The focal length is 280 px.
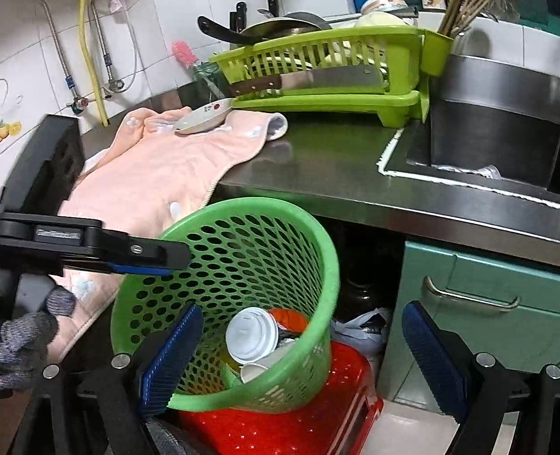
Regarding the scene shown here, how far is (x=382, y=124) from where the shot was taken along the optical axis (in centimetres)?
43.1

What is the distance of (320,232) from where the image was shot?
27.8 centimetres

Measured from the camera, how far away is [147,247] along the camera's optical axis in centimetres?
15.7

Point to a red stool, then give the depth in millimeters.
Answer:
(288,432), 341 millimeters

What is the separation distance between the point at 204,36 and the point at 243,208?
745 mm

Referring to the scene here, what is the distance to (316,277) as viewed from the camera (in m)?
0.34

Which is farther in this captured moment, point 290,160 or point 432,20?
point 432,20

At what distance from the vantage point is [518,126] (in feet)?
1.43

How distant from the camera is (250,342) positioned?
379 mm

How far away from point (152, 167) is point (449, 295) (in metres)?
0.54

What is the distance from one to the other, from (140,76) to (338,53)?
2.329ft

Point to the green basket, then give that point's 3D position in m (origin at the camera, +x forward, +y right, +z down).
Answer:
(230, 266), at (0.428, -0.080, 0.062)

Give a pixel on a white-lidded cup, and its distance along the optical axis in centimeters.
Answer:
(252, 336), 38.4 centimeters

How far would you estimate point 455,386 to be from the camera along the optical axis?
5.8 cm

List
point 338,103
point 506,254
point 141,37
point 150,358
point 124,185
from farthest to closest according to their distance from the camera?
point 141,37 → point 124,185 → point 338,103 → point 506,254 → point 150,358

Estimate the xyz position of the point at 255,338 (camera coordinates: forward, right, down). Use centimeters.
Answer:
(37.9, -3.8, 16.2)

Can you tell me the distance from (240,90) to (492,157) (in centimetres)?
60.6

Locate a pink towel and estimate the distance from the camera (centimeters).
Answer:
(158,172), 46.4 centimeters

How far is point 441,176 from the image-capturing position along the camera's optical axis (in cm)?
28.4

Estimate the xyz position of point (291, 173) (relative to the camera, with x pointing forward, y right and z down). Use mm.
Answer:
(366, 15, -73)
